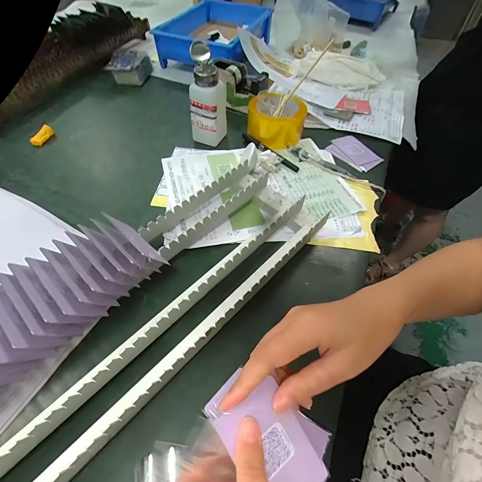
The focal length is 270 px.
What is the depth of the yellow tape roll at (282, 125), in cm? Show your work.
Edge pixels: (247, 117), (305, 117)
Real size ≈ 11.0 cm
Size in the image = 305 - 247 = 58 px
Distance from the camera = focal length · real size / size in the image = 270 · 11.0 / 58 = 51.2 cm
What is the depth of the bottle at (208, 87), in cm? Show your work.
Edge pixels: (206, 43), (208, 146)
Real size ≈ 18.0 cm
Size in the image = √((208 - 206)² + (146 - 43)²) = 103 px
Distance from the camera = focal length · real size / size in the image = 270 · 18.0 / 103 = 47.2 cm
